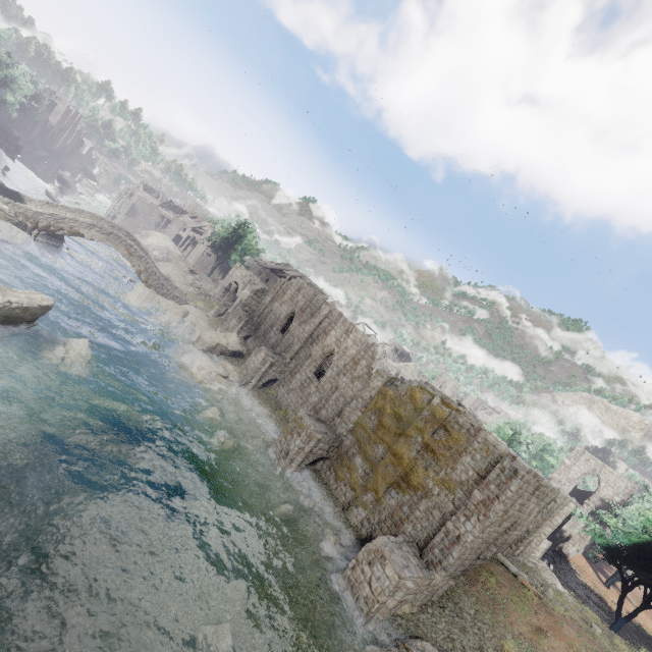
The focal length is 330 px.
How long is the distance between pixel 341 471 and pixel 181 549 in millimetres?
11331

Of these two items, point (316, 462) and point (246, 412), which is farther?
point (246, 412)

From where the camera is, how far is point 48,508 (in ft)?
38.3

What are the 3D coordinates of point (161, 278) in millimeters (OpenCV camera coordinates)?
(-18358, -5286, 36375)

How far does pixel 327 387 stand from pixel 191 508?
1344cm

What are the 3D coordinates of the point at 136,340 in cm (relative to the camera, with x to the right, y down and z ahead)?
(-1555, 121, 2669)

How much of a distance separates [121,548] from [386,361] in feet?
227

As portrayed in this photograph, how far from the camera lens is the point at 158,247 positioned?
5197 cm

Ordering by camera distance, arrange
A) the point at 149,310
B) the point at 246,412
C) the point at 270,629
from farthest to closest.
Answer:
the point at 149,310
the point at 246,412
the point at 270,629

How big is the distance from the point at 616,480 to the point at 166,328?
5020 centimetres

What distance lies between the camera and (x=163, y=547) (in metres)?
12.9

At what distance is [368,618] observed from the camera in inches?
560

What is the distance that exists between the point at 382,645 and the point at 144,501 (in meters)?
11.8

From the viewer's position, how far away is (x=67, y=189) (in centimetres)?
5734

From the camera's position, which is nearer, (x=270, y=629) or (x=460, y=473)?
(x=270, y=629)

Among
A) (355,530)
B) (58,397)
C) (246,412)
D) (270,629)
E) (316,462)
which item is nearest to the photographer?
(270,629)

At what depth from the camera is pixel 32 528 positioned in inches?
425

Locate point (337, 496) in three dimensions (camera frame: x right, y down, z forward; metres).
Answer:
(0.78, 11.31, 21.61)

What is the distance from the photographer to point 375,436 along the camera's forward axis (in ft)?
71.2

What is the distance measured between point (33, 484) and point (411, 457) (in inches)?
695

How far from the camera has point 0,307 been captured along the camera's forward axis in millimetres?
14594

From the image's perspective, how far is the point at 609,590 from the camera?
107 feet

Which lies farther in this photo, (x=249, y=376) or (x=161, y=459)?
(x=249, y=376)
